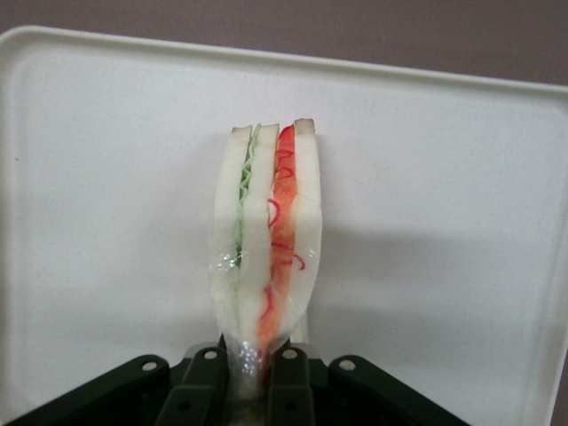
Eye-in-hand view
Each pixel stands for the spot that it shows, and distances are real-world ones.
Input: Distance between point (94, 306) and point (479, 156) please
Output: 10.7 inches
Input: Do you have the tray in sight?
Output: yes
